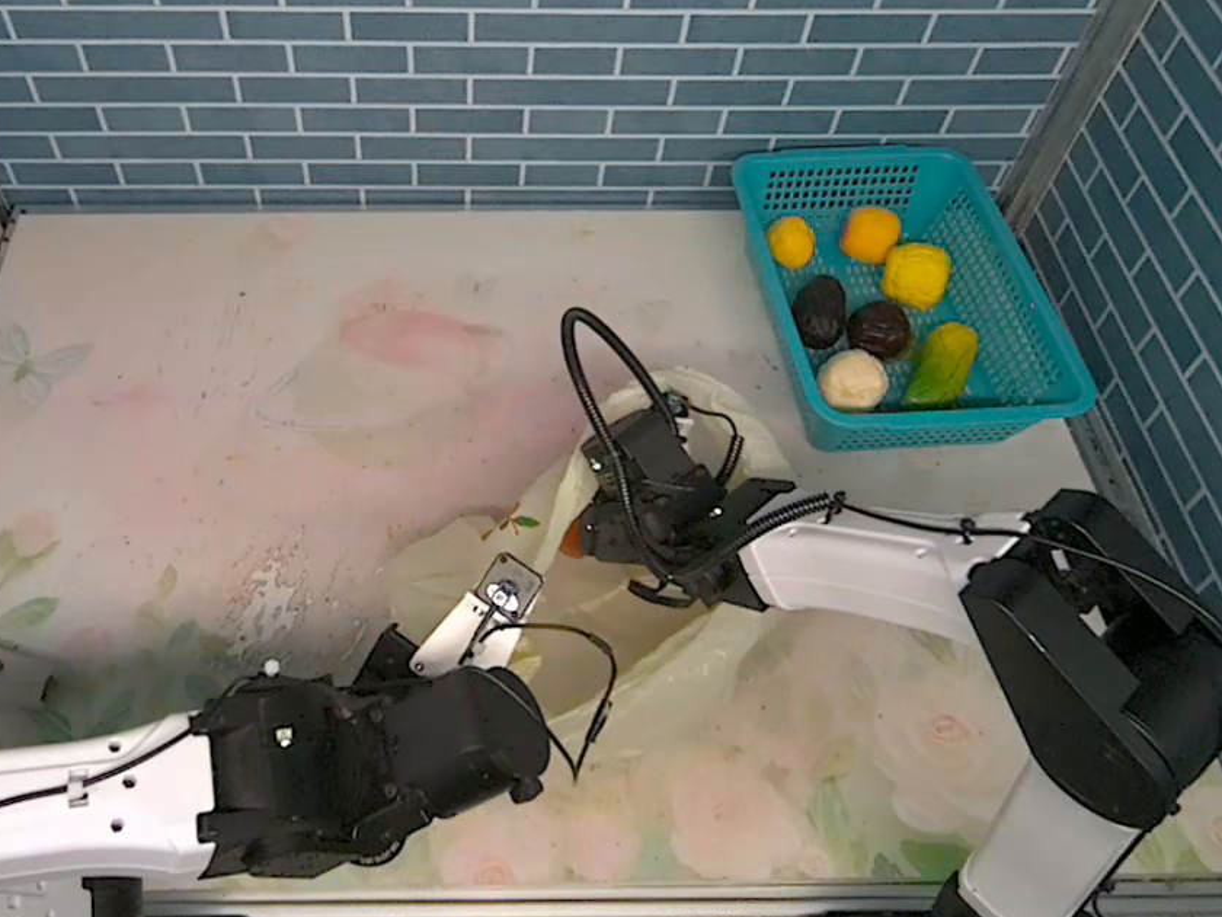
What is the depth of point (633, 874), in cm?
80.1
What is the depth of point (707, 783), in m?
0.846
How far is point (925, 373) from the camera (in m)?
1.055
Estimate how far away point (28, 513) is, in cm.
99.6
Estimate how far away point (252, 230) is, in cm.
124.2
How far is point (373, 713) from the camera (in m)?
0.546
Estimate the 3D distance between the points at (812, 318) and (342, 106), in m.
0.543
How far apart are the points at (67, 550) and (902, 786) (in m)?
0.732
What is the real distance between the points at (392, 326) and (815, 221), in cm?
48.4
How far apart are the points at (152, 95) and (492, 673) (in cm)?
81.2
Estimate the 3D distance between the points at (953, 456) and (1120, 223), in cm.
30.3
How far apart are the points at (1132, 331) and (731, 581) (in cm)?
64.5
